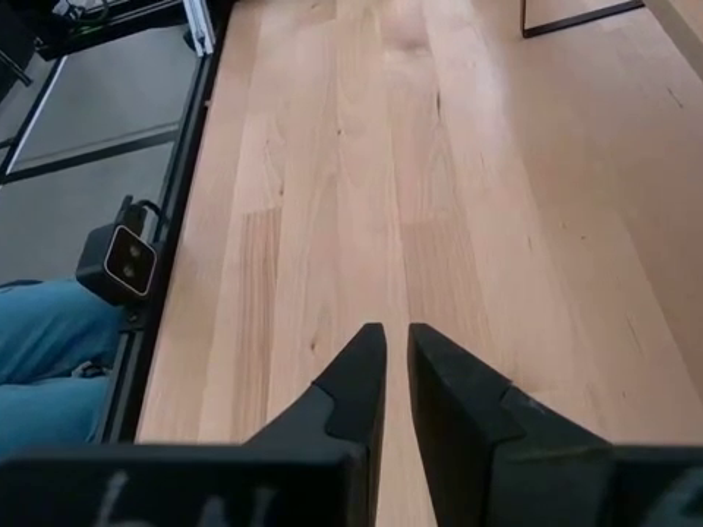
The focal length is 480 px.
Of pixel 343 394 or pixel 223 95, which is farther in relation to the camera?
pixel 223 95

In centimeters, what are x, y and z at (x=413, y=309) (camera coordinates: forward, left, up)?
(30.4, -4.0, -2.9)

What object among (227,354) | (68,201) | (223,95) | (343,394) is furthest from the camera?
(68,201)

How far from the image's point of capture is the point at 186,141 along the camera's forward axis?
0.48 meters

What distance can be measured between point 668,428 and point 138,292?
0.34m

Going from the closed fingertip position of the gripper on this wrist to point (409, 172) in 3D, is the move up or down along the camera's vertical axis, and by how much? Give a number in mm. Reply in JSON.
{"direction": "up", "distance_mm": 89}

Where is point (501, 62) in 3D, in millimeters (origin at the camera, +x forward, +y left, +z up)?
(409, -129, 174)

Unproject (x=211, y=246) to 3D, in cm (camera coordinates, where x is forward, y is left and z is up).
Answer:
(38.8, 11.3, 1.4)

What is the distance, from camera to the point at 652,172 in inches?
12.16

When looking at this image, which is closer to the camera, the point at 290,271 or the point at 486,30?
the point at 290,271

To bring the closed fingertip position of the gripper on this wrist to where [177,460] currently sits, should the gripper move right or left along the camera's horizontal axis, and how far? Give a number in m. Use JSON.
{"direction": "left", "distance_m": 0.025}

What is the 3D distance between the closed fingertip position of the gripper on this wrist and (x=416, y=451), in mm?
172

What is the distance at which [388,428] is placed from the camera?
0.27m

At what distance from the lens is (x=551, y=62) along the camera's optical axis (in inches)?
15.39

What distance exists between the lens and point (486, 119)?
1.236 ft

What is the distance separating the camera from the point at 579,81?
371 millimetres

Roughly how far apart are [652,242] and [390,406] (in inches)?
7.30

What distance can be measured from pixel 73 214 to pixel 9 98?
4.227ft

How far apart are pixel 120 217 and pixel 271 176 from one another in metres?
0.12

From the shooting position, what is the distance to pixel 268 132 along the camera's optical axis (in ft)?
1.46

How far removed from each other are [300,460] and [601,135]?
368 millimetres

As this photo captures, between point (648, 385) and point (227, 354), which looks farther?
point (227, 354)

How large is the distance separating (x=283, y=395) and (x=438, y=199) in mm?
174

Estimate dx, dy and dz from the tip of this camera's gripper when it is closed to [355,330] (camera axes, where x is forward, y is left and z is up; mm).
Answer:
(199, 9, -24)

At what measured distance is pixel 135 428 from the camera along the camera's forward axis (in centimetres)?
32.3

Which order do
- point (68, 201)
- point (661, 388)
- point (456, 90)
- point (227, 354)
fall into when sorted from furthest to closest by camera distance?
point (68, 201) > point (456, 90) > point (227, 354) > point (661, 388)

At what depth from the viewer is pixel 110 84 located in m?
2.26
